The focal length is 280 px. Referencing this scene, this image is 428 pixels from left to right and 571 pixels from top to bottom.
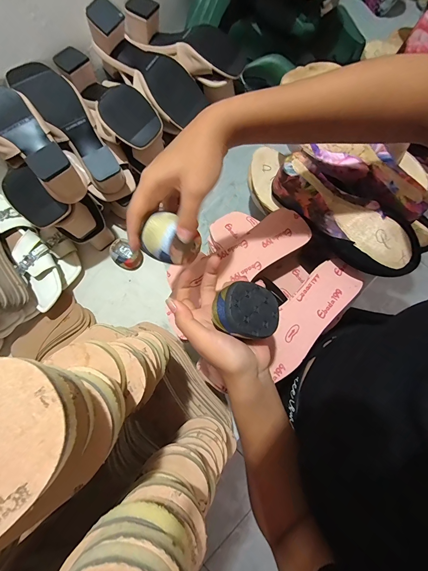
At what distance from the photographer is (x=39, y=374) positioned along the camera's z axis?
97 mm

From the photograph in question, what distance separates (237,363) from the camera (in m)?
0.246

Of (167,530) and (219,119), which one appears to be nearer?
(167,530)

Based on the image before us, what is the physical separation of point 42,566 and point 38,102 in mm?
591

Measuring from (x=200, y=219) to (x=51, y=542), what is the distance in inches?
20.62

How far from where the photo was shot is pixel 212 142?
0.774 feet

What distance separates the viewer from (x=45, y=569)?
21.1 cm

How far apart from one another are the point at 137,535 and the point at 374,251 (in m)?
0.362

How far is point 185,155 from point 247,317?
0.148m

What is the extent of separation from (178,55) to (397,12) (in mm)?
569

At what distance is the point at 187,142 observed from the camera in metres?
0.236

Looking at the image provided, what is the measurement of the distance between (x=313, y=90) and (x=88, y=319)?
51.3cm

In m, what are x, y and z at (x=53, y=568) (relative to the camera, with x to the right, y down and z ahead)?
(-0.121, 0.212, 0.212)

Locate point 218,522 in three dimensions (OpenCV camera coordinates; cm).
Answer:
(2.1, 102.1, 122.0)

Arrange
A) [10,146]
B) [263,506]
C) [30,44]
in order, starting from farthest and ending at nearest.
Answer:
1. [30,44]
2. [10,146]
3. [263,506]

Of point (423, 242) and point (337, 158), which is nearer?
point (337, 158)

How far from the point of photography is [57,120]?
0.468m

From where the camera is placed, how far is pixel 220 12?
1.912 ft

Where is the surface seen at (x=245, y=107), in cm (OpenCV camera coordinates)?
(2.6, -14.7, 23.4)

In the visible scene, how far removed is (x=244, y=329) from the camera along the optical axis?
0.248m

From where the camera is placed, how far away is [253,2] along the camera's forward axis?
21.66 inches

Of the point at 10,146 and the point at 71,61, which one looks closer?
the point at 10,146

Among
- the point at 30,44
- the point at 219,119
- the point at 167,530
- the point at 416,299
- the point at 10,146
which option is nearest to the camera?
the point at 167,530
